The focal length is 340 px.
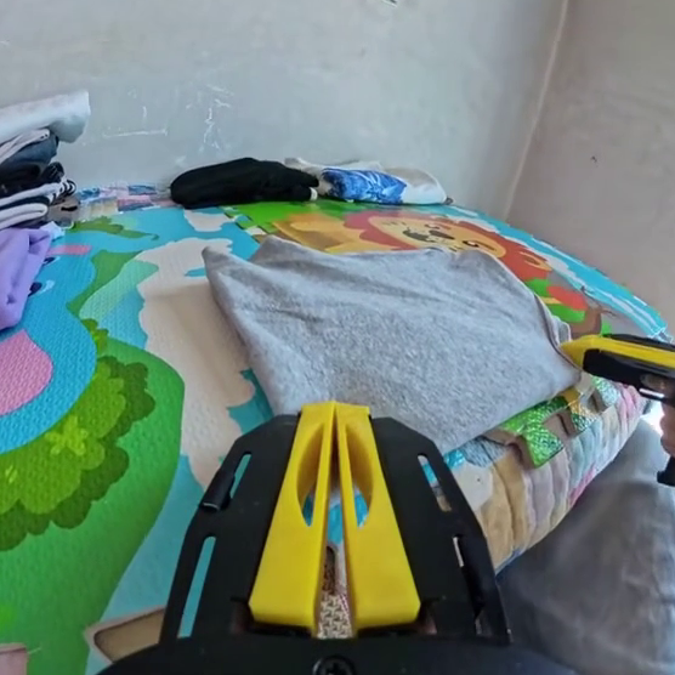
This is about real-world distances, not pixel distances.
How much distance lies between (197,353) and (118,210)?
1.969ft

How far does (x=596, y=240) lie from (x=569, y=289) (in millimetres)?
1298

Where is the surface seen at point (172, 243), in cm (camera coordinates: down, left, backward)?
(-13.8, 22.8, -44.6)

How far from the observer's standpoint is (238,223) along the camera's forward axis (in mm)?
542

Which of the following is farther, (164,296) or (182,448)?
(164,296)

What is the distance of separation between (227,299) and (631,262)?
1801 mm

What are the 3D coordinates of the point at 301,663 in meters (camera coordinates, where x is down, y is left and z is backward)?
(0.051, 0.006, -0.038)

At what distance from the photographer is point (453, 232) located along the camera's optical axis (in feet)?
2.24

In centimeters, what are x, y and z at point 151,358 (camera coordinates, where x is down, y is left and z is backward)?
(1.1, 13.5, -22.8)

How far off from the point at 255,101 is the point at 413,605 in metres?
1.13

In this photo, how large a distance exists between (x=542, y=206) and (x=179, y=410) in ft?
6.53

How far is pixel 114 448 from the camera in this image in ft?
0.53

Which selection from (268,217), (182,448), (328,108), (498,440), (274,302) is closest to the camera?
(182,448)

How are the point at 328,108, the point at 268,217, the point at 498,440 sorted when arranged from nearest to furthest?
the point at 498,440 → the point at 268,217 → the point at 328,108

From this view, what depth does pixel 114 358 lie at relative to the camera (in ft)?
0.73

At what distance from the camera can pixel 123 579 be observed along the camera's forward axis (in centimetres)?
10.6

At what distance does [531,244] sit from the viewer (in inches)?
30.03

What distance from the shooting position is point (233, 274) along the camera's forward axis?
285 millimetres

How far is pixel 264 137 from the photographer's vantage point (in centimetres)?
94.5

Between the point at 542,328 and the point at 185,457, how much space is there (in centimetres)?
35.3

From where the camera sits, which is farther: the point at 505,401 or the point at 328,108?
the point at 328,108

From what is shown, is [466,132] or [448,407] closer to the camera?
[448,407]

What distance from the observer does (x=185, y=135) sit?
2.685 feet
